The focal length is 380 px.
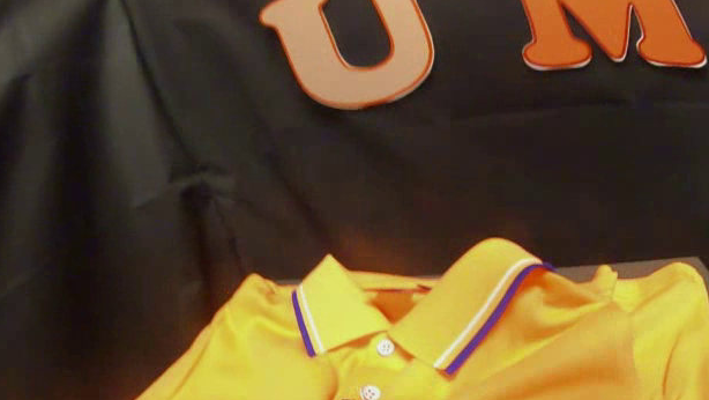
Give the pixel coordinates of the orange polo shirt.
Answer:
(506, 386)

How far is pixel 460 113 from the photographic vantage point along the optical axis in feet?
2.370

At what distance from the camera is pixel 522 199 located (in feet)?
2.396

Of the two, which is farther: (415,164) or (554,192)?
(415,164)

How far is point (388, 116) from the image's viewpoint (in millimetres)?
780

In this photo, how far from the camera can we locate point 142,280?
0.753m

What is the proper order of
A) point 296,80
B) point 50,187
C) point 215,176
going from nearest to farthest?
point 50,187
point 296,80
point 215,176

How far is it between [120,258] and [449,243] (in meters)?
0.746

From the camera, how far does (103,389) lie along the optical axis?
60.6cm

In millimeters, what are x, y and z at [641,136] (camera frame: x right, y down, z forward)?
(562, -174, 581)

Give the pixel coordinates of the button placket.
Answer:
[377, 369]

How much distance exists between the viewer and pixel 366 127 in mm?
808

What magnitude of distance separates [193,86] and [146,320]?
69.4 cm

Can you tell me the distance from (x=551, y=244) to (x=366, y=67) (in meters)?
0.575

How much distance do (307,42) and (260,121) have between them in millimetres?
254

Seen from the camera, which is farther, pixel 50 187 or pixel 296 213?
pixel 296 213

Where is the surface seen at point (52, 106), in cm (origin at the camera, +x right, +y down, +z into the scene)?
(-65.6, -28.0, 62.5)

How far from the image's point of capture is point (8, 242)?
51.9 centimetres

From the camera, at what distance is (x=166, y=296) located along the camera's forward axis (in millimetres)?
790
